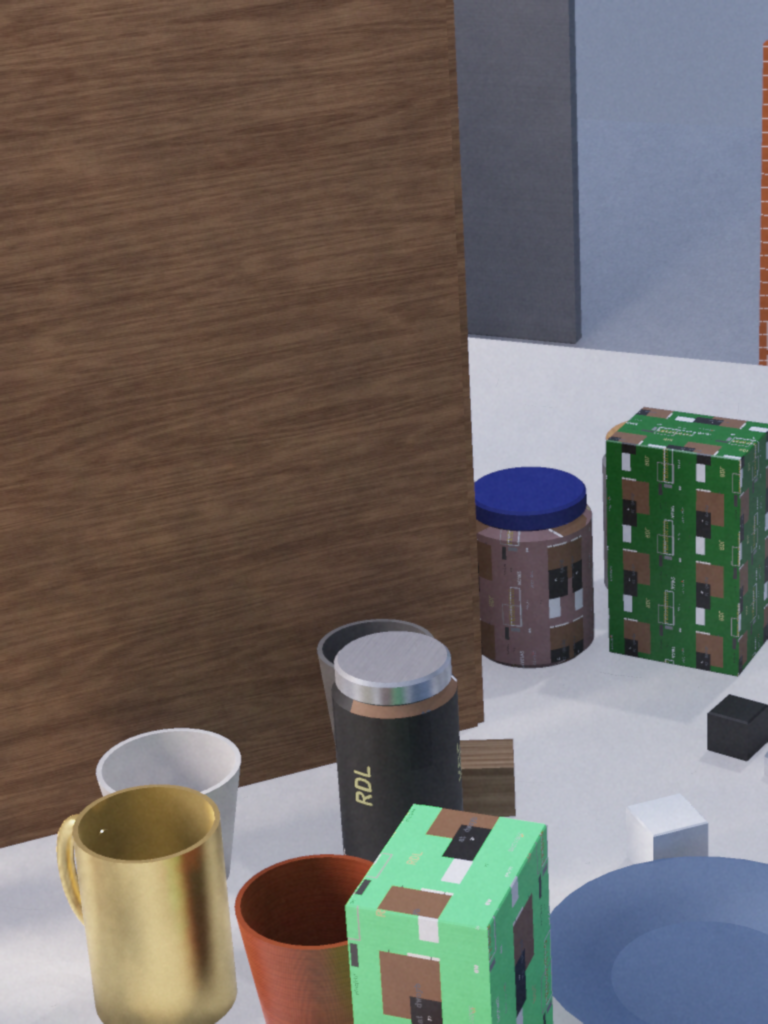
Out of the mug at 152,904 and the cube at 737,727, the one further from the camera is the cube.
The real-world distance between the jar at 393,735 and the mug at 152,904 is approximately 0.2 meters.
From the look of it, the jar at 393,735 is 1.2 meters from the camera.
From where the picture was taken, the spot at 354,98 is about 1.3 meters away.
From the look of it, the block at 665,830 is 1.3 meters from the camera.
In this image, the depth of the spot at 381,583 is roughly 1.4 meters.
Along the camera's viewing axis, the spot at 1,826 is 1.4 meters out.
In camera coordinates, the spot at 711,940 has a depth of 1.2 meters.
